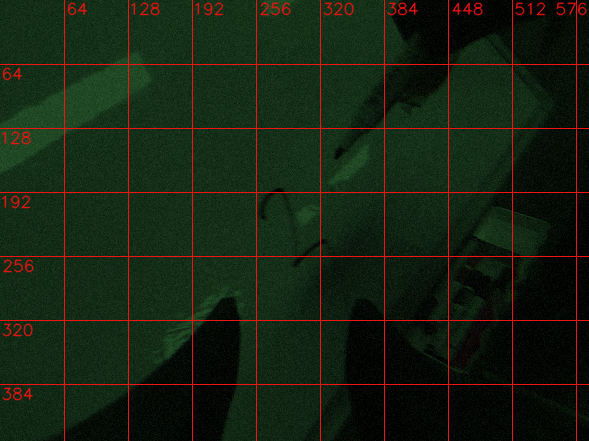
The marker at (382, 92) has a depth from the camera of 22.6 cm.
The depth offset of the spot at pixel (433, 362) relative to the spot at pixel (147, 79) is -25.2 cm.
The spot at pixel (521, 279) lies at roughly 57.9 cm from the camera.
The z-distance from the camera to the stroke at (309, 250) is 35.7 cm.
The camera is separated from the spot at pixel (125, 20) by 34.2 cm.
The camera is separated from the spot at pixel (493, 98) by 54.1 cm.
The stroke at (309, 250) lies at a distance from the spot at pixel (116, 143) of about 16.1 cm.
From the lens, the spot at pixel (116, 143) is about 31.1 cm away.
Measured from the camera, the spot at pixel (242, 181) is 34.7 cm away.
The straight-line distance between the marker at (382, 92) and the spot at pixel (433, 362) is 16.6 cm.
